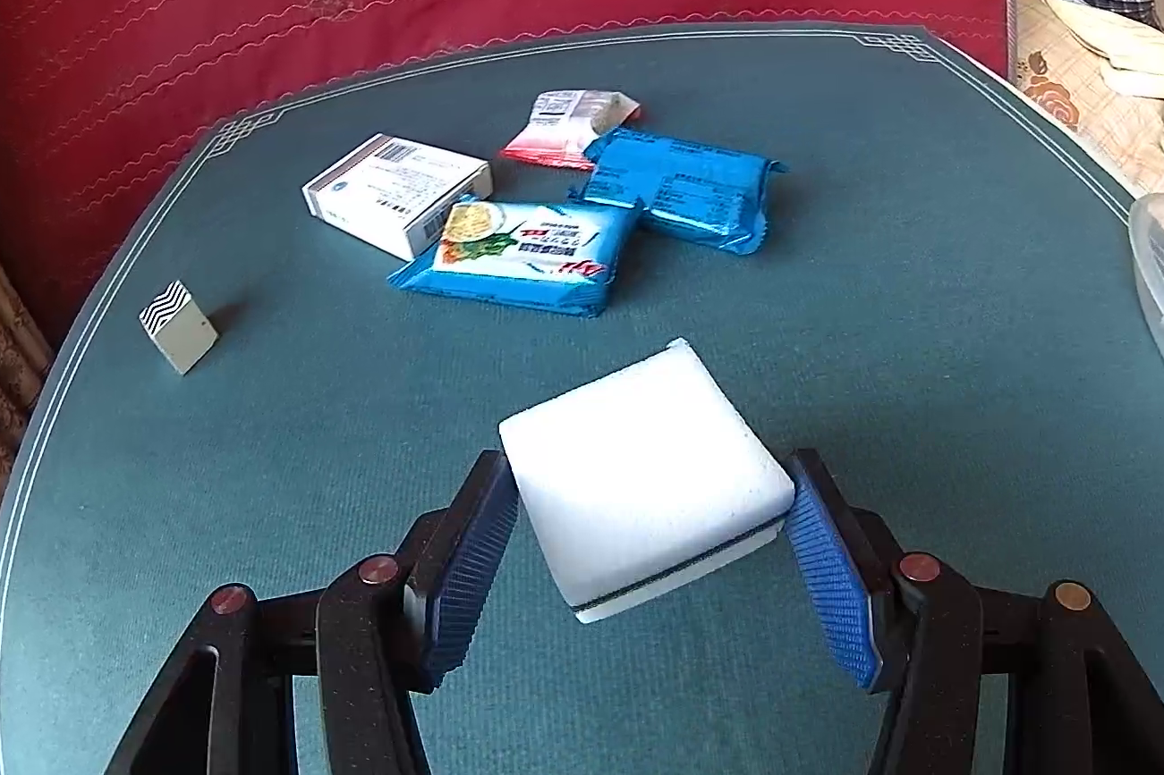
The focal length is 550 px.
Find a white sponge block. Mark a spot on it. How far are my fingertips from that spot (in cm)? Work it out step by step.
Where the fingertips would meet: at (650, 461), depth ≈ 13.1 cm
White sponge block: at (641, 475), depth ≈ 10.7 cm
Ahead = object depth - fingertip depth = 10.7 - 13.1 = -2.4 cm
Right of the fingertips ≈ -0.2 cm
Down from the fingertips ≈ -0.3 cm
Distance = √(ahead² + right² + down²) = √((-2.4)² + (-0.2)² + (-0.3)²) = 2.4 cm
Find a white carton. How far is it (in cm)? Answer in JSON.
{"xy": [399, 194], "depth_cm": 25.6}
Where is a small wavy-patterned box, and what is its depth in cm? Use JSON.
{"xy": [177, 325], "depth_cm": 19.3}
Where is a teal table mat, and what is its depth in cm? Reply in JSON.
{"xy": [918, 243], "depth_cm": 25.2}
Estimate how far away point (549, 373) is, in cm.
20.4
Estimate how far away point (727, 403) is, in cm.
11.8
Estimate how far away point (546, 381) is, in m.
0.202
